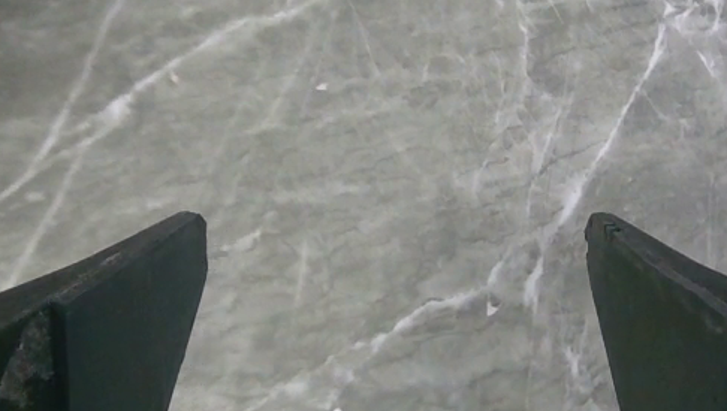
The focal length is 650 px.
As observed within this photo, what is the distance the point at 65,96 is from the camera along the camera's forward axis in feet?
1.103

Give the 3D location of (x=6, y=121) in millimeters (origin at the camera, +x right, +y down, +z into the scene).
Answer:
(-177, -42, 334)

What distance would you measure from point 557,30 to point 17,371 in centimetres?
28.9

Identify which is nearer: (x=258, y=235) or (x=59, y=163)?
(x=258, y=235)

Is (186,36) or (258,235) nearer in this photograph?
(258,235)

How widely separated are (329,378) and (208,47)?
0.183 metres

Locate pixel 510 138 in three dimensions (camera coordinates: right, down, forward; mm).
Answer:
(68, -31, 291)

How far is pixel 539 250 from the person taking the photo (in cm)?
26.7

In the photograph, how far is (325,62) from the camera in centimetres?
32.5

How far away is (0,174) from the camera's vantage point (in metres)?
0.320

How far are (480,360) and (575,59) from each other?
0.503 feet

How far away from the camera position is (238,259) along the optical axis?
28.4 centimetres

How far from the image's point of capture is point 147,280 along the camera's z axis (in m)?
0.123

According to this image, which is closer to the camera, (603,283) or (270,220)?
(603,283)

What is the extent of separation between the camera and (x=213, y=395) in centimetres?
26.0

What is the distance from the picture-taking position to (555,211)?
0.897 ft

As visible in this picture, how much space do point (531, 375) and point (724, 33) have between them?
0.196 meters

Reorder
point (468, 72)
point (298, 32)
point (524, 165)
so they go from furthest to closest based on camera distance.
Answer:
point (298, 32) → point (468, 72) → point (524, 165)

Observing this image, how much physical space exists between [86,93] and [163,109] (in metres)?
0.044

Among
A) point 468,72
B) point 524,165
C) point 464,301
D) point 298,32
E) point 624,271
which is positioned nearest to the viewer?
point 624,271

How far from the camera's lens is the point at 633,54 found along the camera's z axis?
0.992 ft

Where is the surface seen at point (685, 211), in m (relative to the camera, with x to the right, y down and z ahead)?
(0.136, 0.003, 0.265)

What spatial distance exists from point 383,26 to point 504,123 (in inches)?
3.35
